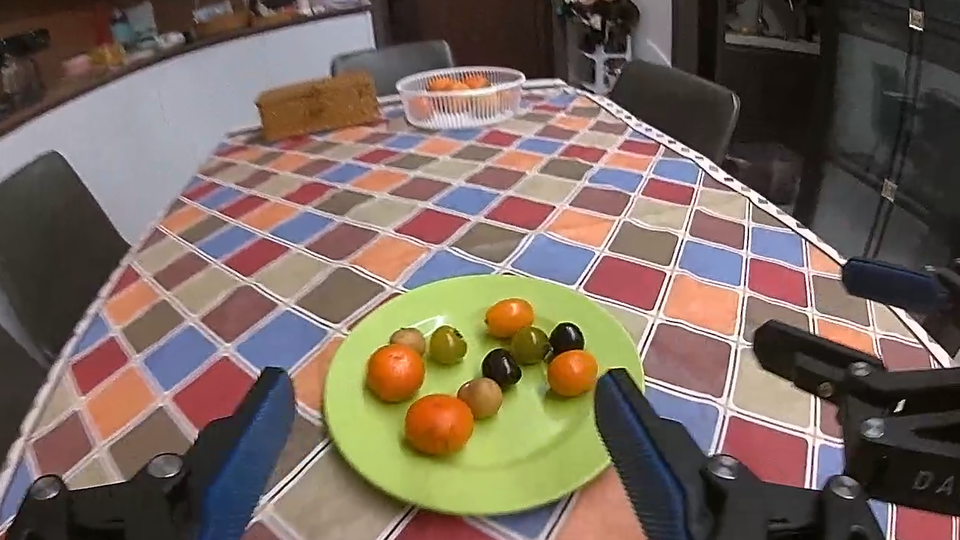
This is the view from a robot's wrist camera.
Disregarding distance from the camera, which is smaller: the wicker box at column 342, row 101 or the orange at column 439, row 424?
The orange
To reach the dark fruit at column 501, row 366, does the wicker box at column 342, row 101 need to go left or right, judging by the image?
Right
With respect to the camera, is the wicker box at column 342, row 101 moved farther or closer when it's brought to the dark fruit at column 501, row 366?
Closer
What depth direction, closer to the camera or farther from it, takes the orange at column 439, row 424 to the white basket at column 455, row 108?
Farther
